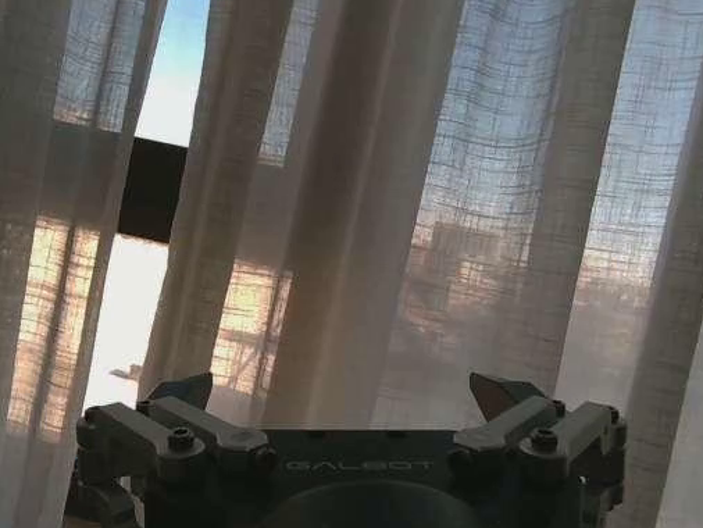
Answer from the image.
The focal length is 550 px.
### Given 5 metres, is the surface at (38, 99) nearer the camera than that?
yep

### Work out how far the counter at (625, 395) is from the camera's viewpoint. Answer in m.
not in frame

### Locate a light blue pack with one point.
not in this picture

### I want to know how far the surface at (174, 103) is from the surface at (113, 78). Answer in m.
around 0.42 metres

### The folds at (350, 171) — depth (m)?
around 3.45 metres

